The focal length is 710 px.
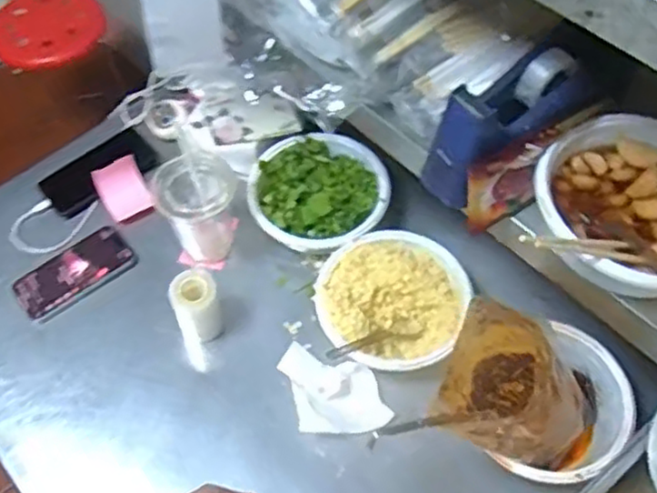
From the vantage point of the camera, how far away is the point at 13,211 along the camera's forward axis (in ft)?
3.070

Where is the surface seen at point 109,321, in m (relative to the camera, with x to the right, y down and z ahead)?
(-0.263, 0.090, 0.845)

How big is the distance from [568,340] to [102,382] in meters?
0.517

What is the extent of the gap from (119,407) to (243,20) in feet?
1.523

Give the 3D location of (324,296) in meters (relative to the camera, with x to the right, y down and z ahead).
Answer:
(-0.004, 0.056, 0.797)

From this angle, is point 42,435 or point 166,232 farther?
point 166,232

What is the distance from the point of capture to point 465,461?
2.446 ft

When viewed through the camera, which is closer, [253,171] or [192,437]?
[192,437]

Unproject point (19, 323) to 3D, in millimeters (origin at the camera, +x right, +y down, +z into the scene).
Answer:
(-372, 93, 844)

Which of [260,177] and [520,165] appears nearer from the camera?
[520,165]

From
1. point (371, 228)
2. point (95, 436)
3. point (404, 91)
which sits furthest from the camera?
point (371, 228)

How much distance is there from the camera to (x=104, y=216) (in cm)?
91.7

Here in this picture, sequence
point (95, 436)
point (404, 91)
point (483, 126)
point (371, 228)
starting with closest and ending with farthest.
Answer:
1. point (483, 126)
2. point (404, 91)
3. point (95, 436)
4. point (371, 228)

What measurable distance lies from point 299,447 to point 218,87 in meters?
0.451

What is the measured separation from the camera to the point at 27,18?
173.1 cm

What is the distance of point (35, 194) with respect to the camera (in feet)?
3.117

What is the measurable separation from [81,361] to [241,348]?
186 mm

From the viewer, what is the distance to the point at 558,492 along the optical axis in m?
0.729

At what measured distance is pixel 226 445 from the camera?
2.538 ft

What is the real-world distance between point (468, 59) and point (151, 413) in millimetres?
504

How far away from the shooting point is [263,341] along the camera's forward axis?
0.828 meters

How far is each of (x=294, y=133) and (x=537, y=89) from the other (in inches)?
14.89

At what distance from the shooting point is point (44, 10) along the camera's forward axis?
174.8 centimetres
